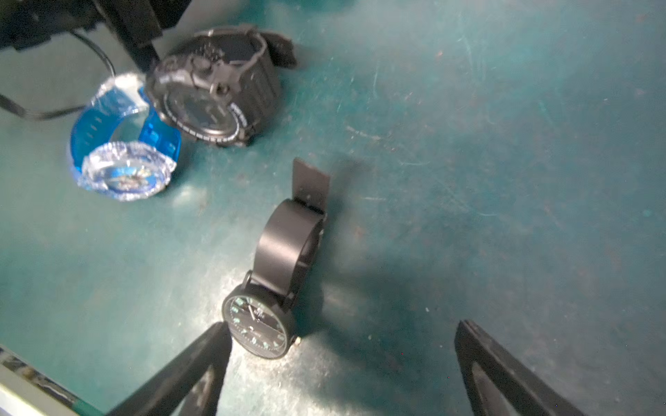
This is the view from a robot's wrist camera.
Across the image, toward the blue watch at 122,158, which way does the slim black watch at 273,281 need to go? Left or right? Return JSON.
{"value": "left"}
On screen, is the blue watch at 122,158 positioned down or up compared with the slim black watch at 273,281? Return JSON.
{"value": "up"}
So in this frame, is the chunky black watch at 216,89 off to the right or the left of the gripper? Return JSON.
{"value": "left"}
